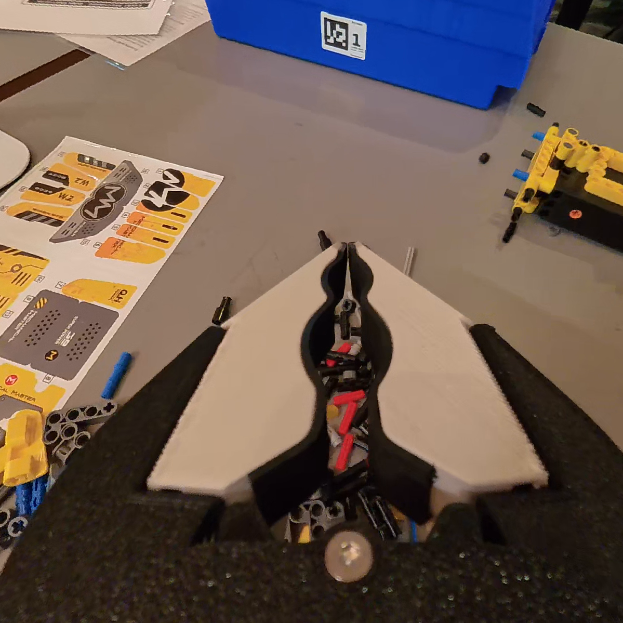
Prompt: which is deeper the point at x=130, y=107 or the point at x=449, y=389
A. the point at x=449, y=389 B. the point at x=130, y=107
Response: B.

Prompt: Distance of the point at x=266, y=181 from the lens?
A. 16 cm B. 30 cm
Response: B.

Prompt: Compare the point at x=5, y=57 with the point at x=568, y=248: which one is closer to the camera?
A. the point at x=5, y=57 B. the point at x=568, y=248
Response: B.

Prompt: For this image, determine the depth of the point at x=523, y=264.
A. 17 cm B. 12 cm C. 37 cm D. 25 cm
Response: D.

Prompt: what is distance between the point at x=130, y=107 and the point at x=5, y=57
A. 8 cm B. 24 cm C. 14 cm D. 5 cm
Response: C.

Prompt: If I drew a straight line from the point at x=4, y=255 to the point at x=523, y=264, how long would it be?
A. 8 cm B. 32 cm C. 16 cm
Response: B.

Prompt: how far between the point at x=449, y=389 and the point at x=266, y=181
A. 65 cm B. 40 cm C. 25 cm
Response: C.

